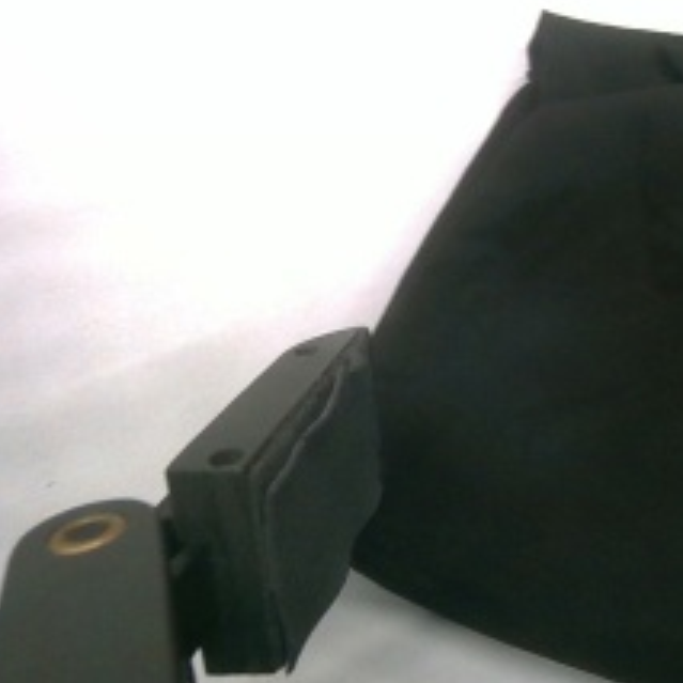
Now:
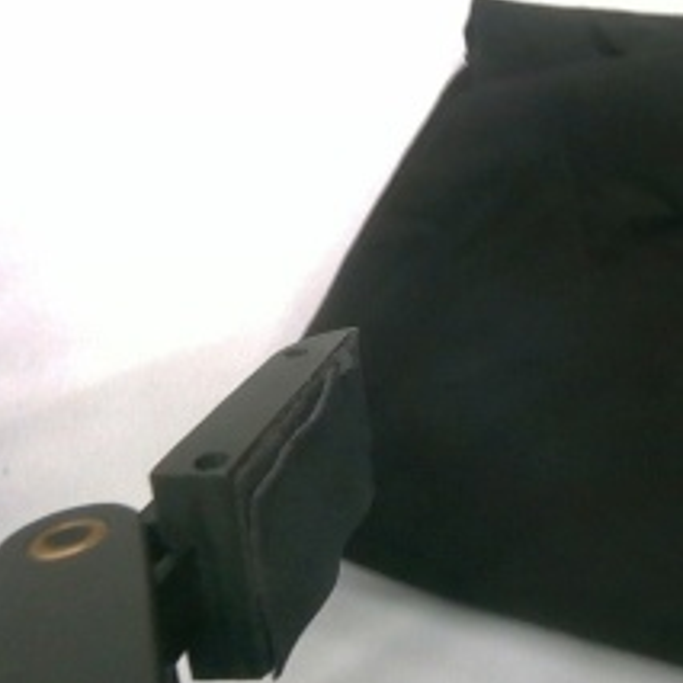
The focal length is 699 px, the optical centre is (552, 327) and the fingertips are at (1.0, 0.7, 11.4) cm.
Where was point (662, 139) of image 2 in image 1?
out of view
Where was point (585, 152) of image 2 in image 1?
[653, 179]
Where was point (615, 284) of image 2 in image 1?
[676, 315]
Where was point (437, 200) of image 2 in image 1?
[500, 220]
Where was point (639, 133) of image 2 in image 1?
out of view
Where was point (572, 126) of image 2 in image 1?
[640, 152]
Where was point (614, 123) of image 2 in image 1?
[681, 149]
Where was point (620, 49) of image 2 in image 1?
out of view
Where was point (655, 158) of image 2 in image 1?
out of view
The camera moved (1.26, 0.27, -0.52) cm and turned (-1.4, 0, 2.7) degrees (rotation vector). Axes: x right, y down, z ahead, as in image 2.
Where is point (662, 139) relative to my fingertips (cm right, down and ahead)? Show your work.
In image 1: out of view, so can't triangulate
Estimated depth ≈ 17.3 cm
Right of the camera = (x - centre x) × depth / focal length = (662 - 552) × 17.3 / 699 = 2.7 cm
Down from the camera = (y - centre y) × depth / focal length = (139 - 327) × 17.3 / 699 = -4.7 cm
Offset = (right, down, depth) - fingertips = (2.7, -4.7, 17.3) - (1.0, 0.7, 11.4) = (1.7, -5.4, 5.9) cm
Between the fingers? no
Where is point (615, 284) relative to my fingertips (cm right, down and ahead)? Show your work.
In image 1: (676, 315)
Lens distortion: small
Without the rotation = (676, 315) rotated by (1.4, 0, -2.7) degrees = (675, 292)
Shift in x = 675 - 615 = 60 px
Pixels from centre = 675 - 552 = 123 px
Depth = (focal length × move right - pixels from centre × move ahead) / shift = (699 × 1.26 - 123 × (-0.52)) / 60 = (880.74 - (-63.96)) / 60 = 944.7 / 60 = 15.7 cm
Right of the camera = (x - centre x) × depth / focal length = (615 - 552) × 15.7 / 699 = 1.4 cm
Down from the camera = (y - centre y) × depth / focal length = (284 - 327) × 15.7 / 699 = -1.0 cm
Offset = (right, down, depth) - fingertips = (1.4, -1.0, 15.7) - (1.0, 0.7, 11.4) = (0.4, -1.7, 4.3) cm
Between the fingers? no
